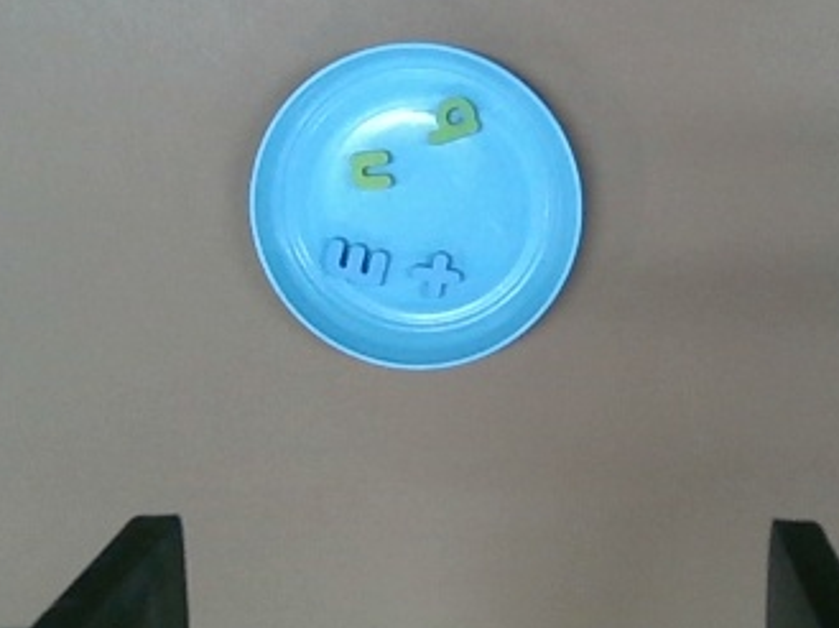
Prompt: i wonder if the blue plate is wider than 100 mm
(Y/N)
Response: Y

